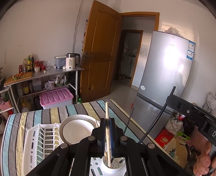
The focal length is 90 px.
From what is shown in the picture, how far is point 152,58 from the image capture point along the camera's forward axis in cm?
81.3

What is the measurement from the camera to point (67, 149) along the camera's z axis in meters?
0.06

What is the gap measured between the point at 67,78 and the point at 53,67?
0.34 meters

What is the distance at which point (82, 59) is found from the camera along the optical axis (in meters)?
1.39

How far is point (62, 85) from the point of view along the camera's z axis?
1.42m

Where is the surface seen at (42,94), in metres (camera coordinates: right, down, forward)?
(-1.091, 0.072, 1.183)

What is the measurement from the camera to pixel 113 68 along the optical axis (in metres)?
1.94

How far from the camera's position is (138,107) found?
1038mm

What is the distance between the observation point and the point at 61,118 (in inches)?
15.23

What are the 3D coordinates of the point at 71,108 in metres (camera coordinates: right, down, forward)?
(-0.212, 0.114, 0.473)

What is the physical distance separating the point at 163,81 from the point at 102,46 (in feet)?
3.85

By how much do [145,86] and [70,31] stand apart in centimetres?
151.4

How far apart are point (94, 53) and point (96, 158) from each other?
1464 millimetres

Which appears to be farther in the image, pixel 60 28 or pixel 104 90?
pixel 104 90

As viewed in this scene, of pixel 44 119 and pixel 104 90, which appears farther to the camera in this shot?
pixel 104 90

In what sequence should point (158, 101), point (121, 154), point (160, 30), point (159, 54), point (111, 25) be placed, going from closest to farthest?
1. point (121, 154)
2. point (159, 54)
3. point (158, 101)
4. point (160, 30)
5. point (111, 25)

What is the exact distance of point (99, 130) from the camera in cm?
8.9
